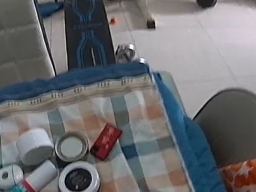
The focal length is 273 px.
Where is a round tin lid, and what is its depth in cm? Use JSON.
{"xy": [71, 146], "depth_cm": 50.1}
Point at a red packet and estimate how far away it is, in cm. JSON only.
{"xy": [106, 141], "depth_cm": 50.5}
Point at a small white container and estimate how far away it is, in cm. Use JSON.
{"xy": [9, 177], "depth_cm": 46.8}
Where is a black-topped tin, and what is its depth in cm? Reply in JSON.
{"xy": [79, 182], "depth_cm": 45.4}
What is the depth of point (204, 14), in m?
1.954
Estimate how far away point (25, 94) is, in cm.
58.1
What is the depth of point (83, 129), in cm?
53.0
